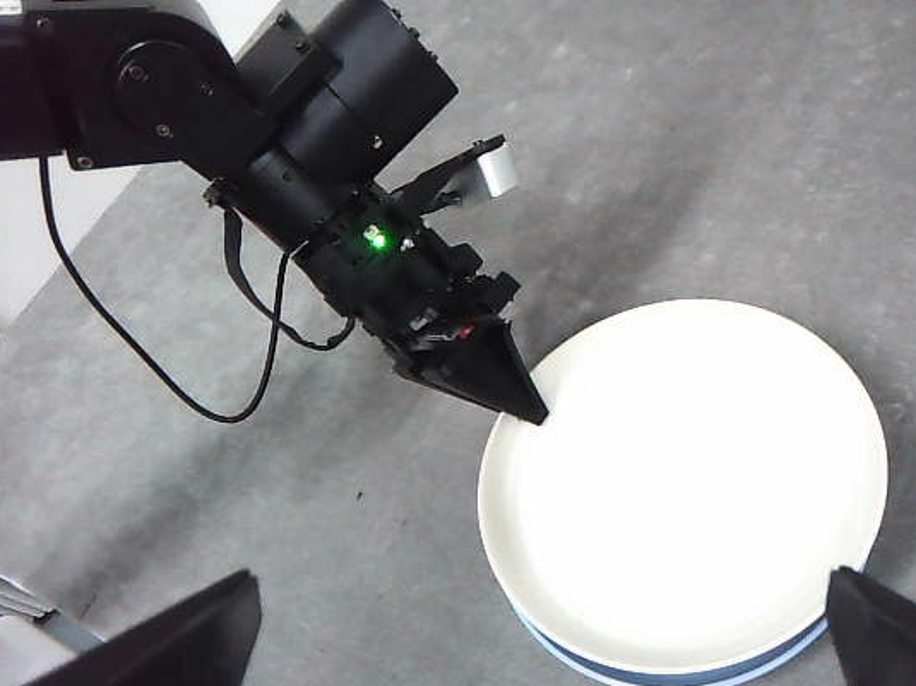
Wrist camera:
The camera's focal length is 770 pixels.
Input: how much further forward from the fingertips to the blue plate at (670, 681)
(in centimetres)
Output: 18.3 centimetres.
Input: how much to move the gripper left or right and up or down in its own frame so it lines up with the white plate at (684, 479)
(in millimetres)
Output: 74 millimetres right, 111 millimetres down.
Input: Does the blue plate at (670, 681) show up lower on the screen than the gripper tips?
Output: Yes.
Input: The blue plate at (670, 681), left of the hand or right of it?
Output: Right.
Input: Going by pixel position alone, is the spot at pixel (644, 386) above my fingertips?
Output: Yes.
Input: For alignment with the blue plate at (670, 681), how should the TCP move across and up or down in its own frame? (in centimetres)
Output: 5.8 centimetres right, 17.5 centimetres down.
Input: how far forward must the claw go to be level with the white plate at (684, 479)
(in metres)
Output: 0.263 metres.
